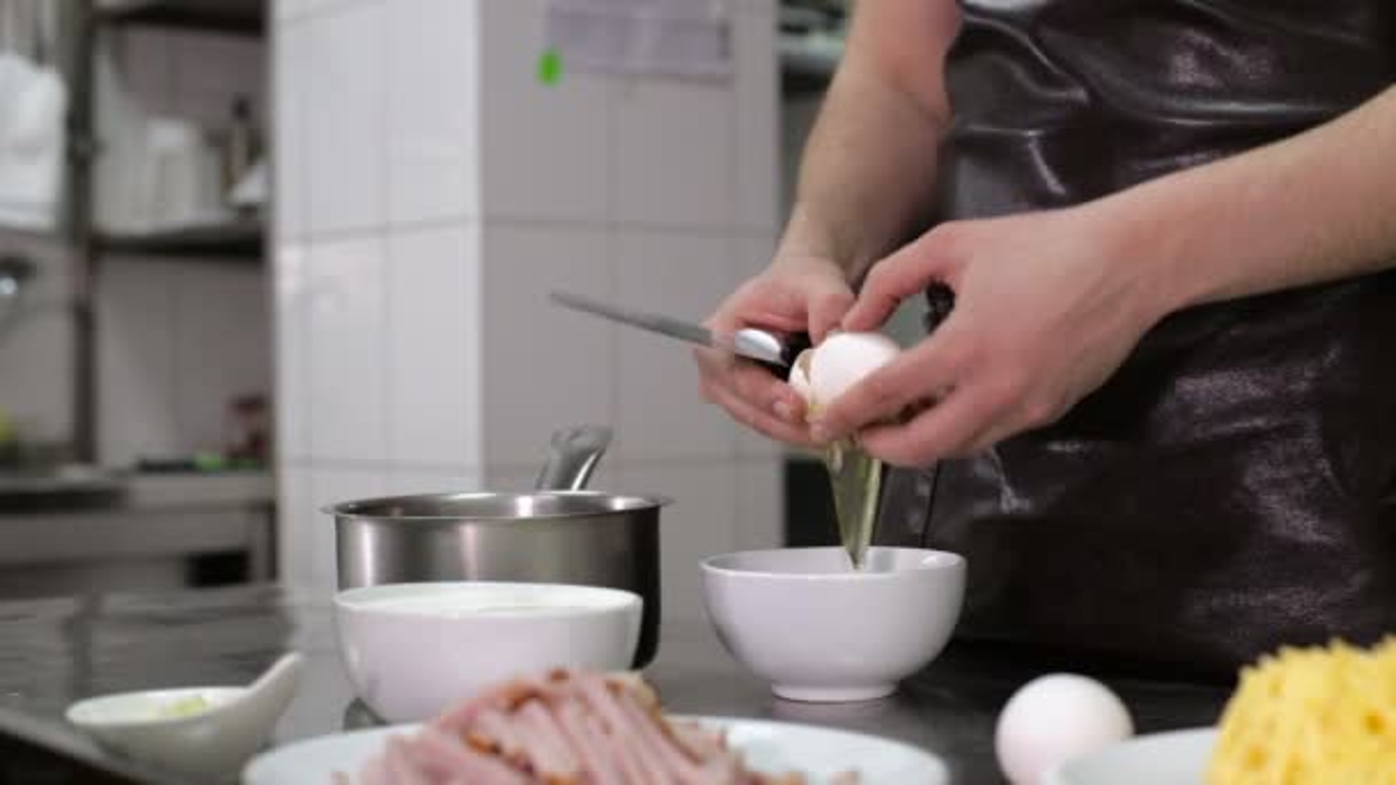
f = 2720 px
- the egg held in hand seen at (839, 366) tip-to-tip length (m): 0.05
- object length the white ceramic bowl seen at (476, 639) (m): 0.13
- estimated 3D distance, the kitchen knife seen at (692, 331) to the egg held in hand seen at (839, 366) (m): 0.11
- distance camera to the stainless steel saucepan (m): 1.33
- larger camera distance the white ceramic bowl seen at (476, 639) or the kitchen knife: kitchen knife
